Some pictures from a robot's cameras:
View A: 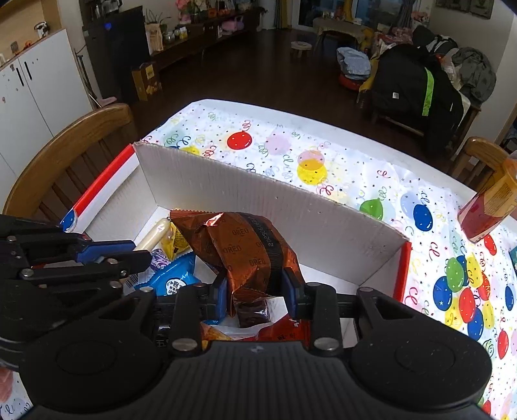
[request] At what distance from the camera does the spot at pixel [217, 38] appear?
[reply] 98.1 in
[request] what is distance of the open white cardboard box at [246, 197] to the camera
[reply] 8.5 in
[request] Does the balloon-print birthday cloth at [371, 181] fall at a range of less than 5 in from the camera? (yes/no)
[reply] no
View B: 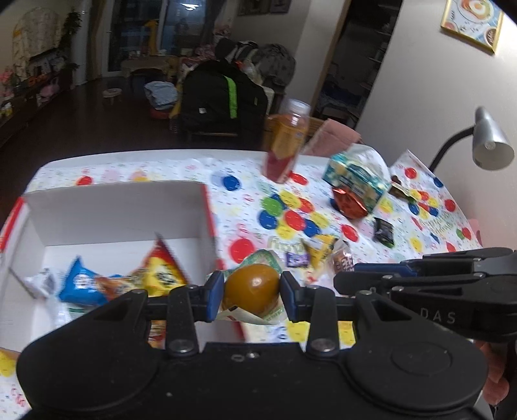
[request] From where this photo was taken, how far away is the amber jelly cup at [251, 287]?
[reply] 5.7 in
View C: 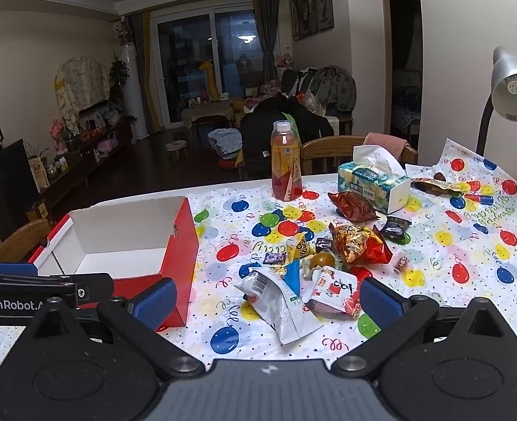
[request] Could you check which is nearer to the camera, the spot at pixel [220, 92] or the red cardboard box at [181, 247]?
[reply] the red cardboard box at [181, 247]
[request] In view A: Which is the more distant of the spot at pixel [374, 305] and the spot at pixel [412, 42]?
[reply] the spot at pixel [412, 42]
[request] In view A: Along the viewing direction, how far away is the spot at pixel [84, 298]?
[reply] 3.6 in
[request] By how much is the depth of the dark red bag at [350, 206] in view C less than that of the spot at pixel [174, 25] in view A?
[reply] 58.4 in
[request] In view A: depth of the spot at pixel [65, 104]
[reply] 47.3 in
